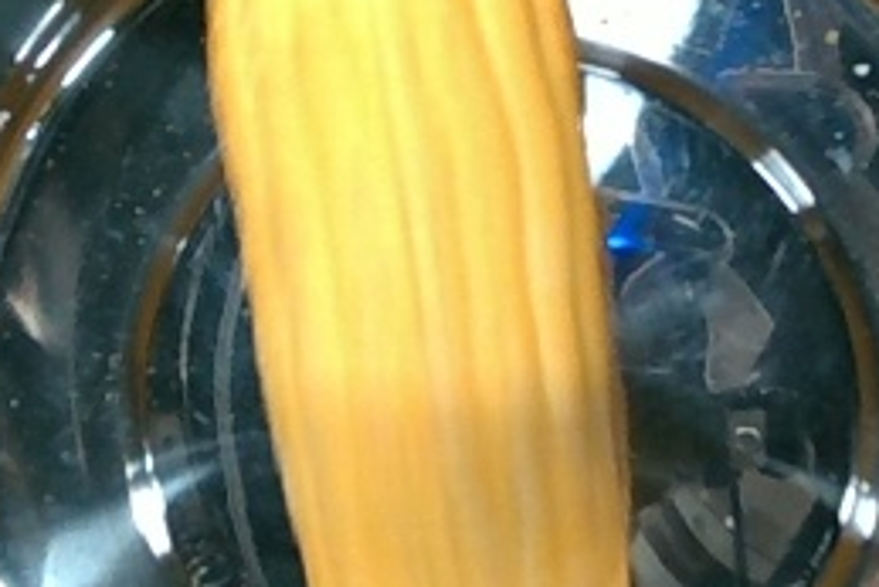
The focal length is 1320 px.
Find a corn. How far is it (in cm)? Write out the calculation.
Pixel: (388, 42)
Opposite edges: (273, 430), (614, 372)
Span in the image = √((614 - 273)² + (430 - 372)²) = 346 px
True span ≈ 4.3 cm
Distance = focal length × true span / span in the image = 1320 × 4.3 / 346 = 16.4 cm
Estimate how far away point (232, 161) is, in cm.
16.3
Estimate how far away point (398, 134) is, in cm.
15.5
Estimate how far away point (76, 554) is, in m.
0.221
